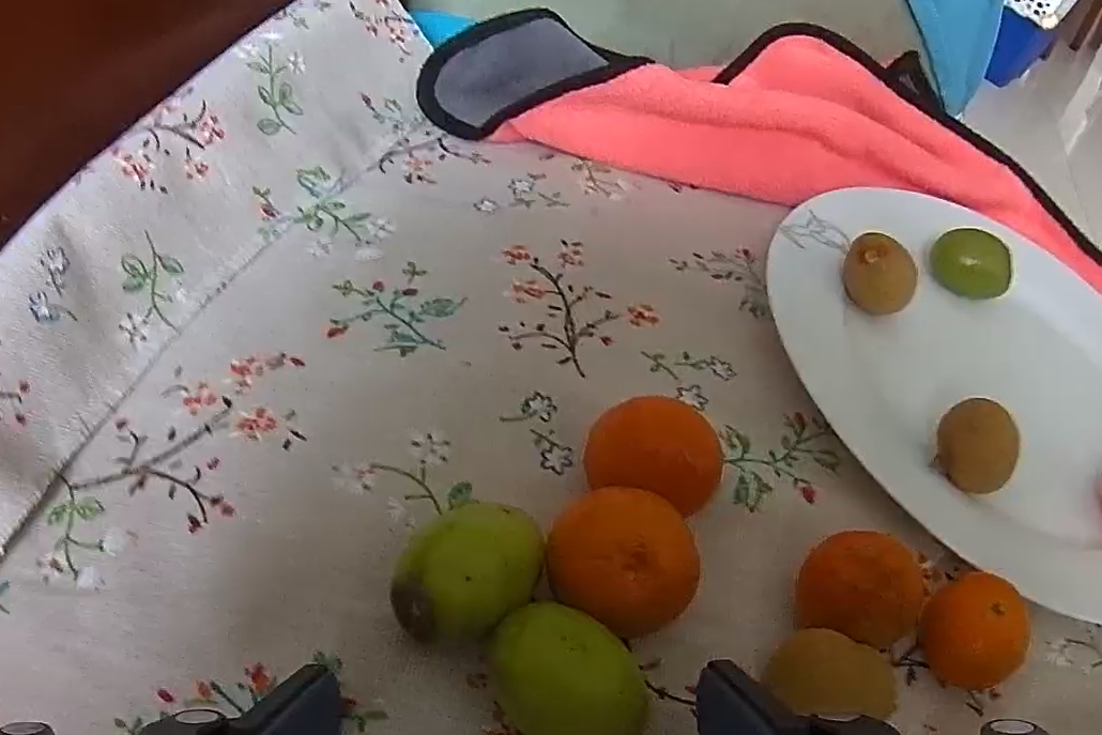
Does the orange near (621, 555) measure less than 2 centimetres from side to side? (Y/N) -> N
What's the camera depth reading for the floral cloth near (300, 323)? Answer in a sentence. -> Looking through the camera, the floral cloth near (300, 323) is about 22.7 centimetres away.
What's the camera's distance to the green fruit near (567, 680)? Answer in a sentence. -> The green fruit near (567, 680) sits 15.3 centimetres from the camera.
